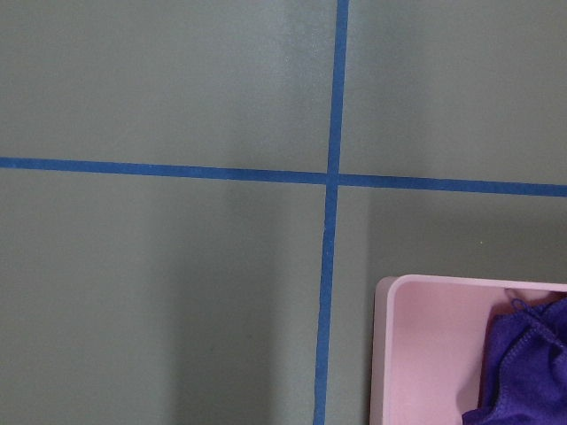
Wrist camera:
1. What distance is the spot at pixel (x=475, y=25) from the camera at?
Approximately 36 cm
2. depth of the spot at pixel (x=281, y=346)
Approximately 35 cm
3. How far is the spot at pixel (x=471, y=348) from where the picture was taken?
Approximately 33 cm
4. what is distance of the spot at pixel (x=427, y=352) to the camera
Approximately 34 cm
